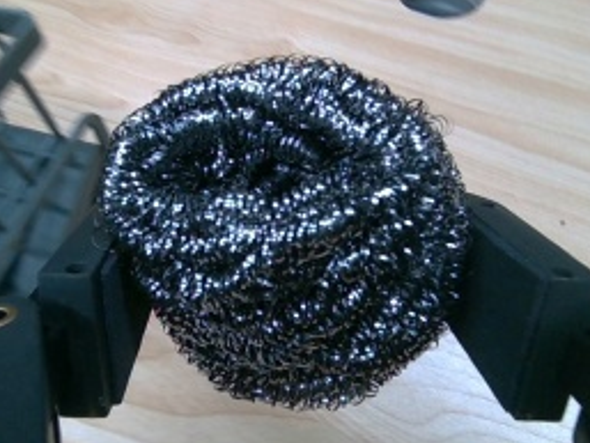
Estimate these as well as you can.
Query: Does the spot at (120,368) appear deeper in the image than the spot at (340,441)? Return a boolean.
Result: False
Query: checking depth order, the spot at (478,389) or the spot at (377,113) nearer the camera?
Result: spot at (377,113)
Query: For this image, is the camera closer to the spot at (327,340) or not, when compared with the spot at (276,425)? Return a boolean.
Result: True
Query: From this vantage point, how far off is the spot at (519,359) in inches? Number only.
Result: 3.2
Query: Checking: how far is the spot at (478,389) from the spot at (120,368) in inches? Number only.
Result: 5.7
